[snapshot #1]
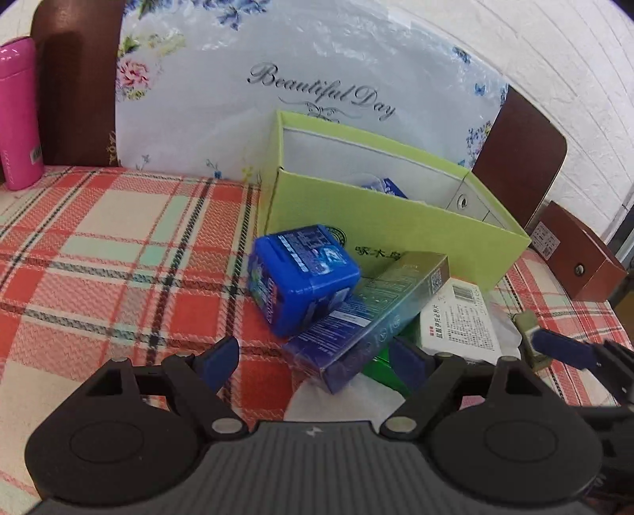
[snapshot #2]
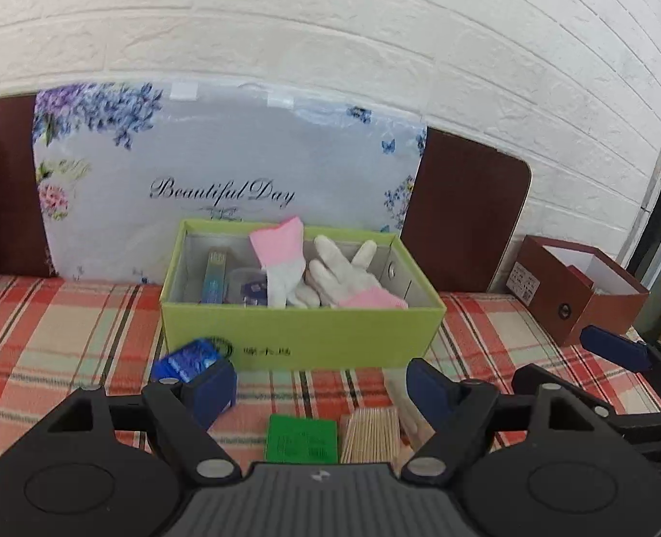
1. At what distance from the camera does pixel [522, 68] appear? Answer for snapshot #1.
0.279 meters
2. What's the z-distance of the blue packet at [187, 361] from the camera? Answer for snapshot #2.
0.278 meters
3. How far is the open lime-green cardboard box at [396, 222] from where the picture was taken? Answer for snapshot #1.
0.226 meters
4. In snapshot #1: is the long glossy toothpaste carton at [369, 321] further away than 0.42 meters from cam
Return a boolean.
false
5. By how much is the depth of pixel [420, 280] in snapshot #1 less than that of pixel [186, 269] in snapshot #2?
0.212 meters
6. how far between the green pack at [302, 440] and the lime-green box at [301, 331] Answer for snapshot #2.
0.101 meters
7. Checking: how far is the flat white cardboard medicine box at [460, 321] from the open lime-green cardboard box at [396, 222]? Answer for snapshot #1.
0.092 meters
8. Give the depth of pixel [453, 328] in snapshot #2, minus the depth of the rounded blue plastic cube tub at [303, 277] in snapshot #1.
0.303 meters
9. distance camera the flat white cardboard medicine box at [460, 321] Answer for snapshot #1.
0.200 meters
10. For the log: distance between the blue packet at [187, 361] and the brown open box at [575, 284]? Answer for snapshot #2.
0.536 meters
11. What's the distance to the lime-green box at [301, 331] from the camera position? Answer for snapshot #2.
0.330 meters
